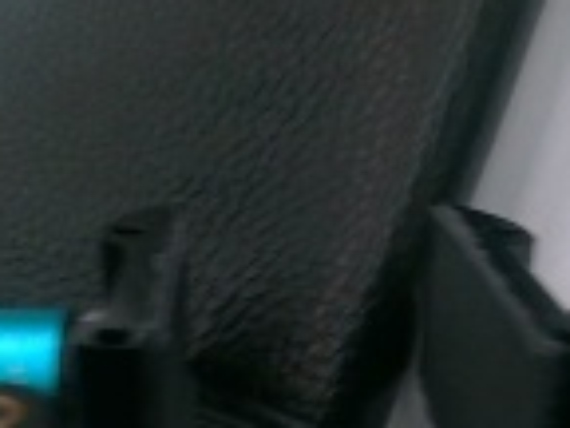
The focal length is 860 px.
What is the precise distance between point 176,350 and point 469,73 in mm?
69

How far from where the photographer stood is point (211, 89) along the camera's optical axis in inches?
4.97

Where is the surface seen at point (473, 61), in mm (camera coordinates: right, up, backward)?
(28, 22, -131)

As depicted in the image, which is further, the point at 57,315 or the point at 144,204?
the point at 144,204

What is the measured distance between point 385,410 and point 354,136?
0.114 feet

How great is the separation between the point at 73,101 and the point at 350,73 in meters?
0.044

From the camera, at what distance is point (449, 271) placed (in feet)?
0.307

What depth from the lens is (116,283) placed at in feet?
0.271

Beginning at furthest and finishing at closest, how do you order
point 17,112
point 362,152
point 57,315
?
point 17,112 → point 362,152 → point 57,315

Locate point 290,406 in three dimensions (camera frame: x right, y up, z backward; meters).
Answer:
(0.001, -0.022, -0.098)

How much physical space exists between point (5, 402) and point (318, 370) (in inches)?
1.47

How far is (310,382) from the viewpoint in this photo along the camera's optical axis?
0.319 ft

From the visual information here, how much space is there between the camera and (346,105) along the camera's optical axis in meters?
0.116

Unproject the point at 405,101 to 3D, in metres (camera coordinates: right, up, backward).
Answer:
(0.015, 0.014, -0.114)

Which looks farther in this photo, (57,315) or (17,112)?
(17,112)

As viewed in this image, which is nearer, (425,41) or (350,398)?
(350,398)

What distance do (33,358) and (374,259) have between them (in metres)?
0.041

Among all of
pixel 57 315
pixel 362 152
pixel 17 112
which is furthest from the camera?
pixel 17 112

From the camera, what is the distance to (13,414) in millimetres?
70

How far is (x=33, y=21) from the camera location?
0.491 ft

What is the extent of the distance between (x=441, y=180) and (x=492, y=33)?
3.7 centimetres

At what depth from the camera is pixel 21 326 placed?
85mm

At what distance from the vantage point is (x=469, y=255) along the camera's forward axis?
0.291ft
